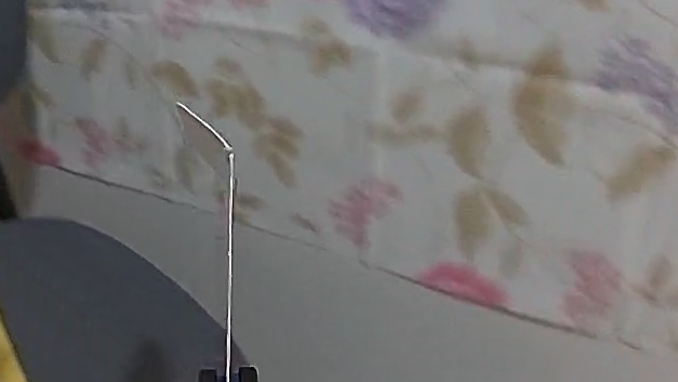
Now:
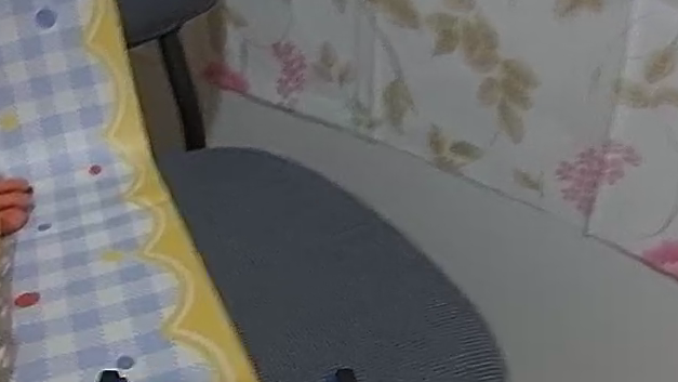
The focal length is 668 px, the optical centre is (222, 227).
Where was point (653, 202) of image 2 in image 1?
[419, 229]
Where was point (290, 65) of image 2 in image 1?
[93, 138]
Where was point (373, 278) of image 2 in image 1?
[140, 319]
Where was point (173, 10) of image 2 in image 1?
out of view
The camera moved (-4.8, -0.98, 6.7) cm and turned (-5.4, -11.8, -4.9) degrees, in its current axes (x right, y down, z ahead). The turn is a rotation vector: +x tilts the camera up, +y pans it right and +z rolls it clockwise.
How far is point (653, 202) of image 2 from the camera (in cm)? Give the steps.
Same point in image 1: (419, 229)
Lens distortion: too large to triangulate
Depth by eye ~ 40.4 cm
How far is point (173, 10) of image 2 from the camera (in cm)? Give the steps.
Same point in image 1: out of view, so can't triangulate
Depth by eye ~ 48.9 cm
